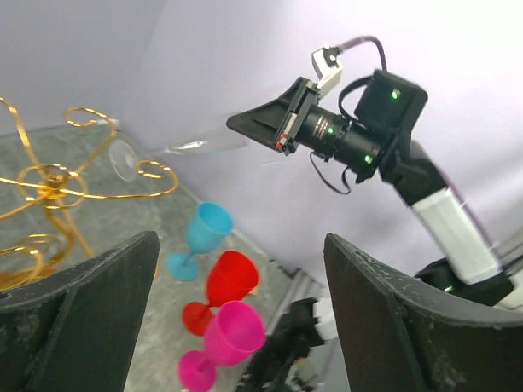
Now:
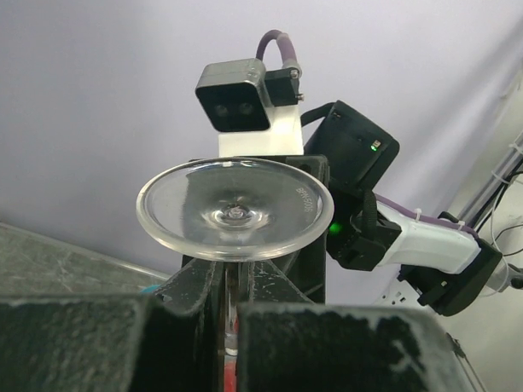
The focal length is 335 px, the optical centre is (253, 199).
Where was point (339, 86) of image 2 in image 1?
hidden
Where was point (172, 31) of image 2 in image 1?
[299, 23]
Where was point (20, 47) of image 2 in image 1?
[187, 7]
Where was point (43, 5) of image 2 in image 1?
out of view
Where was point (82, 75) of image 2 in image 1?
[221, 39]
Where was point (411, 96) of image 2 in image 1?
[486, 135]
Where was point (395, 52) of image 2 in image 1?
[482, 90]
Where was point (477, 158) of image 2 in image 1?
out of view
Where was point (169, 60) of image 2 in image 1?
[288, 44]
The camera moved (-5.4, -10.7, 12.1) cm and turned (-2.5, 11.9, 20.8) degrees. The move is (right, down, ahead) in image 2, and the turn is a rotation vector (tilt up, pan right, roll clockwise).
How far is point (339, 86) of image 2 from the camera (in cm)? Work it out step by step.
In image 1: hidden, so can't triangulate
Depth by eye ≈ 64.5 cm
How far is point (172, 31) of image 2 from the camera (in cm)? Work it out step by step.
In image 1: (299, 23)
Lens distortion: small
Without the rotation = (299, 23) rotated by (2.5, -11.9, -20.8) degrees = (160, 9)
Parallax in y = 9 − 31 = -22 px
Pixels from centre = 9 − 199 = -190 px
Depth = (focal length × move down − pixels from centre × move ahead) ÷ parallax = (335 × (-10.7) − (-190) × 12.1) ÷ (-22) = (-3584.5 − (-2299)) ÷ (-22) = -1285.5 ÷ (-22) = 58.4 cm
